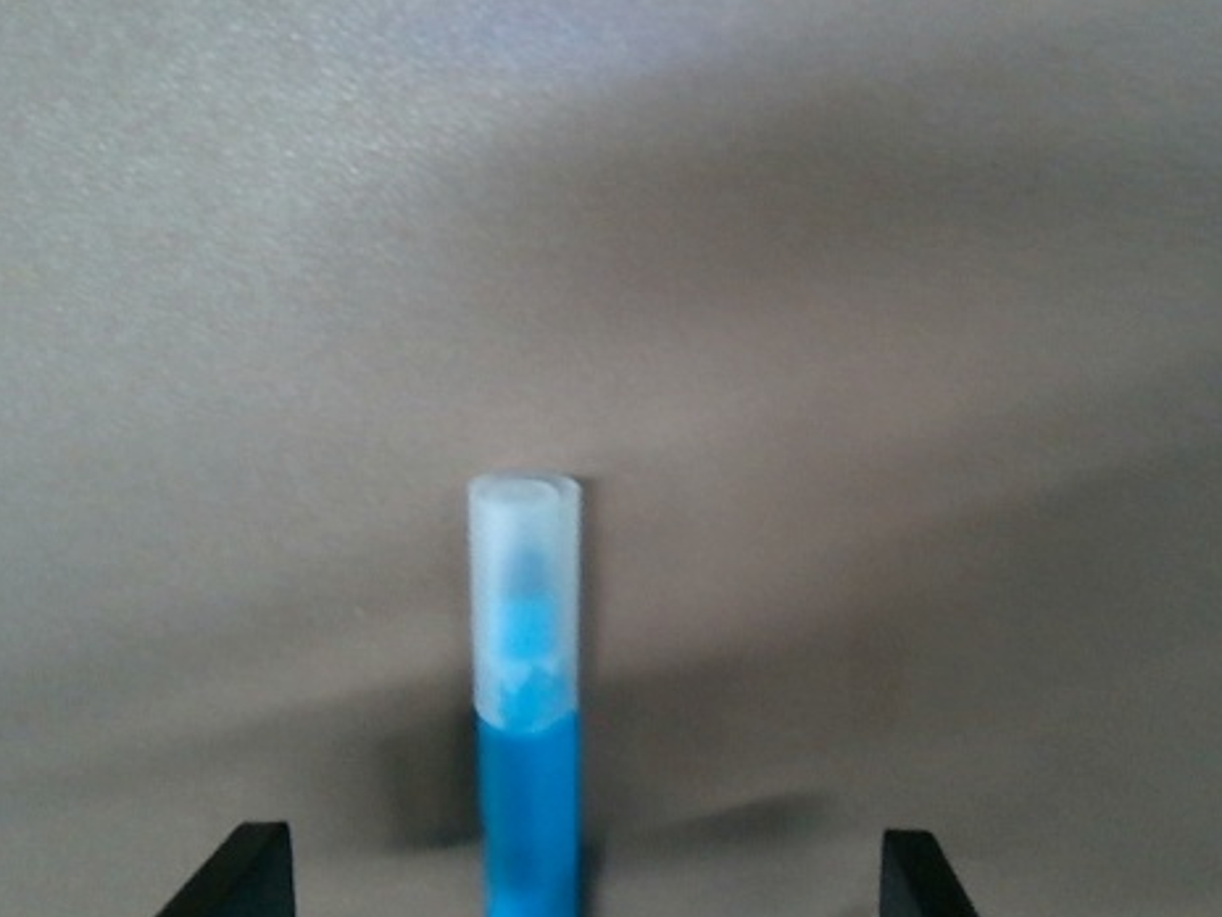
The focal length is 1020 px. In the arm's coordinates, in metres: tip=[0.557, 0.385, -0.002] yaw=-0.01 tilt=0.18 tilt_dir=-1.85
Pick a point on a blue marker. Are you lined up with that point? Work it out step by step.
Blue marker: at (528, 517)
Spot straight below the gripper: (599, 843)
Offset right in the picture ~ -0.008 m
Offset up in the picture ~ 0.058 m
Picture right, in the arm's axes = (cos(yaw), sin(yaw)) = (cos(-0.01), sin(-0.01)) = (1.000, -0.010)
Picture up, in the arm's axes = (-sin(yaw), cos(yaw)) = (0.010, 1.000)
Move = offset right * picture right + offset up * picture up = -0.008 * (1.000, -0.010) + 0.058 * (0.010, 1.000) = (-0.007, 0.058) m
Goal = tip + move = (0.557, 0.385) + (-0.007, 0.058) = (0.550, 0.443) m
Length of the move = sqrt((-0.007)**2 + 0.058**2) = 0.058 m
Lined up (within 0.02 m)? 0.058 >= 0.02, so no
